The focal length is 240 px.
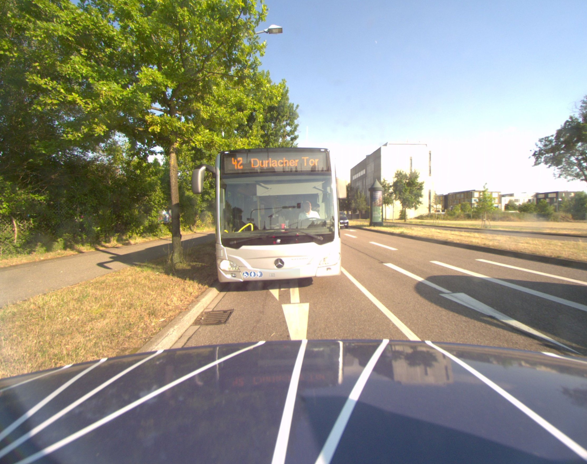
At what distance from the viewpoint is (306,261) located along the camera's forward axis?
4.60 metres

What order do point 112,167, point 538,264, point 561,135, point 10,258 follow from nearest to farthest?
point 538,264, point 10,258, point 112,167, point 561,135

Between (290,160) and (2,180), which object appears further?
(2,180)

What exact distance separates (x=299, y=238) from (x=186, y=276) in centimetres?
337

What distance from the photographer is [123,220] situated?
39.9ft

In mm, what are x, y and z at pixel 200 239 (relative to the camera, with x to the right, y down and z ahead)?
(-5832, 468, 15680)

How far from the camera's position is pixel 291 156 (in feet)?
15.2

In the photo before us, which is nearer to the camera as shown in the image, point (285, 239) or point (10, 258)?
point (285, 239)

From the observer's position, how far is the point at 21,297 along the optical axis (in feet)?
16.4

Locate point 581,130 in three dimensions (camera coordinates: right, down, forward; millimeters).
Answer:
(20816, -7268, 15888)

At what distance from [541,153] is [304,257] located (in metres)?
26.4

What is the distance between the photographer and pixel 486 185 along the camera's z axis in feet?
87.6

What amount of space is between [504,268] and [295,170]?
6.77 meters

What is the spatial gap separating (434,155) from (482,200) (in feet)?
189

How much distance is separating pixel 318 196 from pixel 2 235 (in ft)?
30.7

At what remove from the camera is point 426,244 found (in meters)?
12.3

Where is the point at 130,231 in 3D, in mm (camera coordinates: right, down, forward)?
(-8098, -39, 12533)

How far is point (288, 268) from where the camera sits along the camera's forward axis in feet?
14.8

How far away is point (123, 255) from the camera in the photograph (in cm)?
974

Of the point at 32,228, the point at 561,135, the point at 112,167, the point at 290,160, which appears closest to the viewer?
the point at 290,160

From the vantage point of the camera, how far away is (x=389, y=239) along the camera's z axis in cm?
1518

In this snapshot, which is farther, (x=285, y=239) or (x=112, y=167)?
(x=112, y=167)

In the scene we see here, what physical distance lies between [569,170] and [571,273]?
20329 mm
